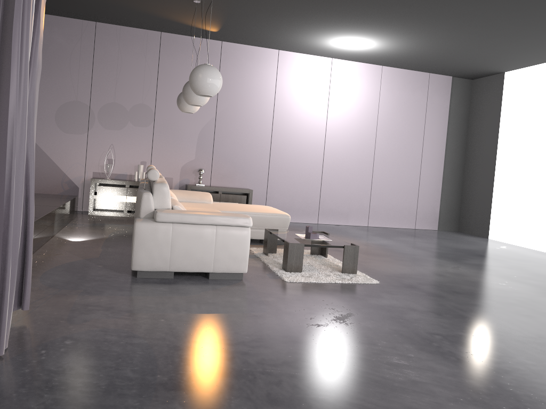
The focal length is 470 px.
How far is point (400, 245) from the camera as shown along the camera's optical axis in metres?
6.76

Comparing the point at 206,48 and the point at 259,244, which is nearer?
the point at 259,244

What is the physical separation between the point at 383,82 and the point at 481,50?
1943mm

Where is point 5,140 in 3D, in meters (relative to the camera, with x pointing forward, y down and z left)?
(2.02, -0.18, 1.14)

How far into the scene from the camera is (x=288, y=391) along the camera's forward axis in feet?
6.68

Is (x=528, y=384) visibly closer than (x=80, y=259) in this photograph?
Yes

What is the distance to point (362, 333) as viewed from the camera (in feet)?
9.37

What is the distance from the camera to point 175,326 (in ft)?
8.87

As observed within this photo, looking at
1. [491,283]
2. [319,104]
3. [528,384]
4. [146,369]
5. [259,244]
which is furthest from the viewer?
[319,104]

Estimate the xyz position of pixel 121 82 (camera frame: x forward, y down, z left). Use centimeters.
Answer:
(757, -158, 242)

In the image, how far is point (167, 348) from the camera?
2389 mm

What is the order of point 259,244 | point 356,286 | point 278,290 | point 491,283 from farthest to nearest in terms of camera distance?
point 259,244, point 491,283, point 356,286, point 278,290

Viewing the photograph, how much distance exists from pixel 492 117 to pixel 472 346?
6.86m

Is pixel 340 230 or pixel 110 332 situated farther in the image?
pixel 340 230

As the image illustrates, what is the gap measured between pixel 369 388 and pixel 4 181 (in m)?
1.85

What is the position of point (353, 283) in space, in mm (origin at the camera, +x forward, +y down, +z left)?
(4155, 897, -706)

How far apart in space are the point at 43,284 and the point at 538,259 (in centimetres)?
620

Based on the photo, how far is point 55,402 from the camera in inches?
70.4

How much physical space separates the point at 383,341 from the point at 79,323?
173 centimetres

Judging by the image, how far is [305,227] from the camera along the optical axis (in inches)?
312

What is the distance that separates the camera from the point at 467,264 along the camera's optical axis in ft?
18.3

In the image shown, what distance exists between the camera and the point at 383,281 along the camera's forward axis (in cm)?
430

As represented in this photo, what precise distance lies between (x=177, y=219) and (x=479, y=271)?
136 inches
